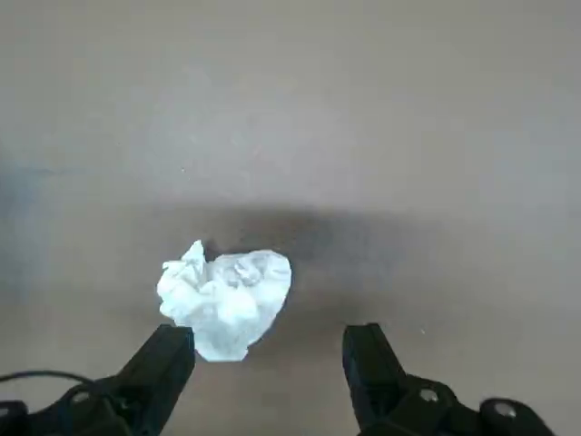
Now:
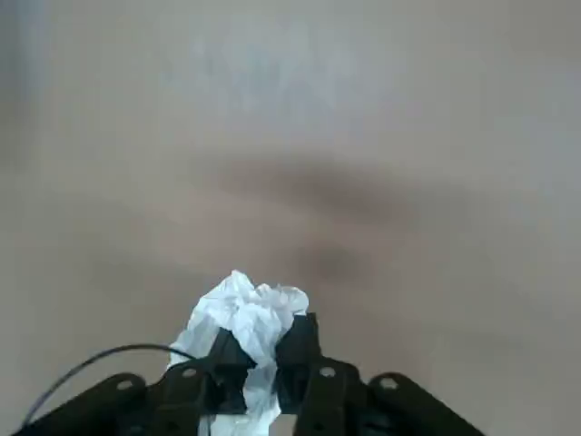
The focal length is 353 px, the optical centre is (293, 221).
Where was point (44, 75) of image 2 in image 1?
[41, 268]
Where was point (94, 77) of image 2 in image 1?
[106, 263]
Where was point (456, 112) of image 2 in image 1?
[535, 251]
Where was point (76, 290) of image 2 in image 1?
out of view
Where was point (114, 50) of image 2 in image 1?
[131, 229]
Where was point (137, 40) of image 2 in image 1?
[159, 215]
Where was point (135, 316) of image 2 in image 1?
out of view
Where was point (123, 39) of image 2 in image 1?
[141, 216]
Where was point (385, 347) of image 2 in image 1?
out of view
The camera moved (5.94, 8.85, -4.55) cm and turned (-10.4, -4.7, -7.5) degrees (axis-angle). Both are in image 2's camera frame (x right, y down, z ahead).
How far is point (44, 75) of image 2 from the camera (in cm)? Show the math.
Match in image 1: (41, 268)
Lens distortion: small
Corrected for the turn = (41, 268) rotated by (10.4, 4.7, 7.5) degrees = (83, 173)
Shift in y = 173 - 75 = 98 px
Pixels from centre = 173 - 221 = -48 px
Depth = (focal length · move down - pixels from centre · move ahead) / shift = (353 · 8.85 - (-48) · (-4.55)) / 98 = (3124.05 - 218.4) / 98 = 2905.65 / 98 = 29.6 cm
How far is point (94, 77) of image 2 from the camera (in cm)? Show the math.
Match in image 1: (106, 263)
Lens distortion: small
Corrected for the turn = (106, 263) rotated by (10.4, 4.7, 7.5) degrees = (142, 176)
Shift in y = 176 - 77 = 99 px
Pixels from centre = 176 - 221 = -45 px
Depth = (focal length · move down - pixels from centre · move ahead) / shift = (353 · 8.85 - (-45) · (-4.55)) / 99 = (3124.05 - 204.75) / 99 = 2919.3 / 99 = 29.5 cm
